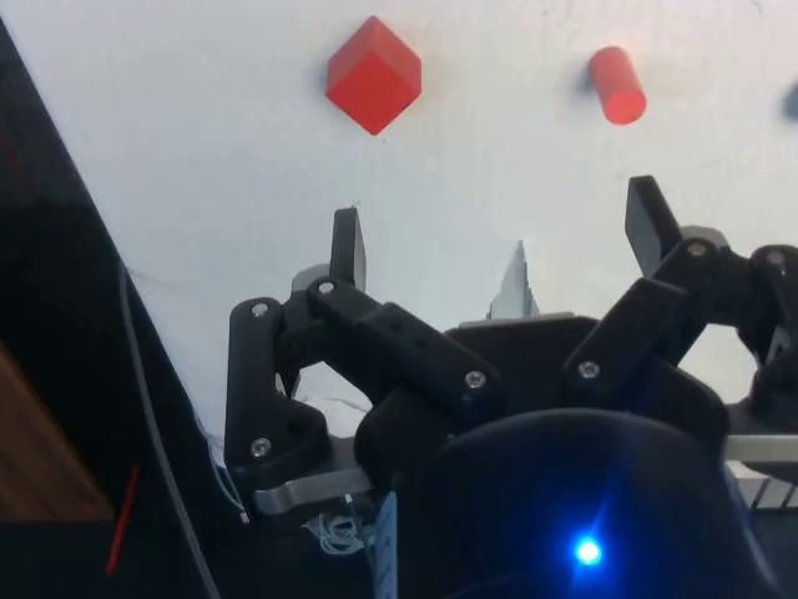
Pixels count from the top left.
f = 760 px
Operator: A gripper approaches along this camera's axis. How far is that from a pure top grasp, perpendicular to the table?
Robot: 46°
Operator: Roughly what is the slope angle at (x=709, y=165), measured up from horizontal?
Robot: 0°
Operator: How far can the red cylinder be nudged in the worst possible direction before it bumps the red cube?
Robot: 12.2 cm
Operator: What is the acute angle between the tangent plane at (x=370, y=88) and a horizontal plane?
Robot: 2°
